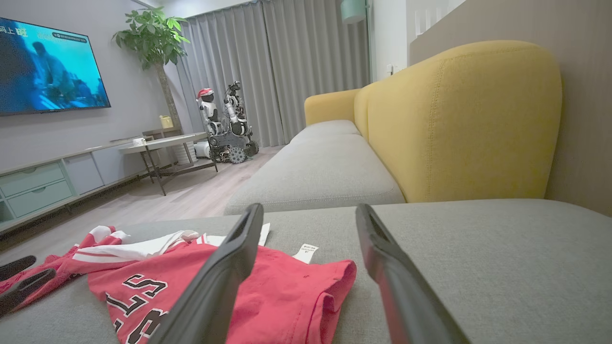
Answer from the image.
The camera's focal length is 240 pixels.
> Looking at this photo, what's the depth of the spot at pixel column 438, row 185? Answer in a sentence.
It's 0.58 m away.
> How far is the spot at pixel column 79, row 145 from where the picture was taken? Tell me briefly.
2.17 m.
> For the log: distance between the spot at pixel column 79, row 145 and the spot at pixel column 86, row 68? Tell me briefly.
0.77 m or so.
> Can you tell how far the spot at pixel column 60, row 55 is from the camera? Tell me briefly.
1.99 m.
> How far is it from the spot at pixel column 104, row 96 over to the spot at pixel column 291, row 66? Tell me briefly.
Approximately 2.32 m.
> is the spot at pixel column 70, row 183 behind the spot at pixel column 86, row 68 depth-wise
No
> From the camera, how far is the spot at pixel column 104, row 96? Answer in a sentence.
The depth is 2.38 m.
